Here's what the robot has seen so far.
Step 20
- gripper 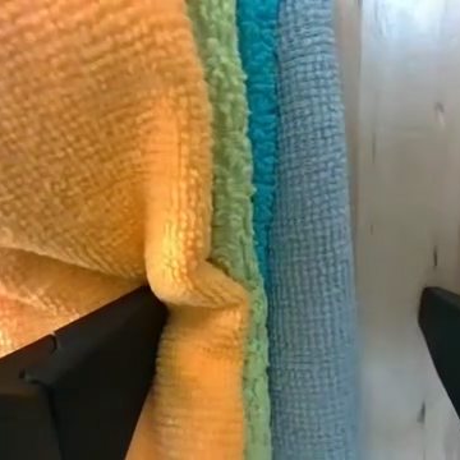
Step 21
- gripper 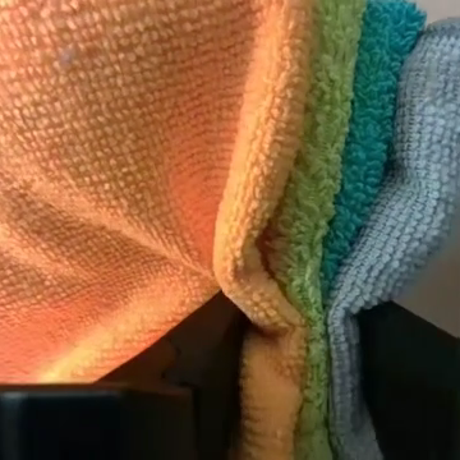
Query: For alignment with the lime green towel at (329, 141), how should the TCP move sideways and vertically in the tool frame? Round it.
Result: Roughly 0 inches to the right and 2 inches up.
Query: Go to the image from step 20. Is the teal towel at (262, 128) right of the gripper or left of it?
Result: I'd say left.
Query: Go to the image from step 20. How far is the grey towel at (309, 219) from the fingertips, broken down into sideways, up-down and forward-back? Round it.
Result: The move is 0 inches to the right, 1 inch up and 0 inches back.
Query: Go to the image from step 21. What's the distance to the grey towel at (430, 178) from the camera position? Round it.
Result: About 3 inches from the camera.
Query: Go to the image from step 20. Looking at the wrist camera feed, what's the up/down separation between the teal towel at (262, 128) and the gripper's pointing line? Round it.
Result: 2 inches up in the wrist view.
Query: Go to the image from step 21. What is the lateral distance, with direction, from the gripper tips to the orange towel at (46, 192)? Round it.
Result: 2 inches to the left or so.
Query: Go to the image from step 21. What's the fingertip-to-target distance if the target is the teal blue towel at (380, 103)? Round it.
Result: The teal blue towel at (380, 103) is 2 inches away.
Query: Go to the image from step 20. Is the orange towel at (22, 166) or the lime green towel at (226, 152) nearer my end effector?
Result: The lime green towel.
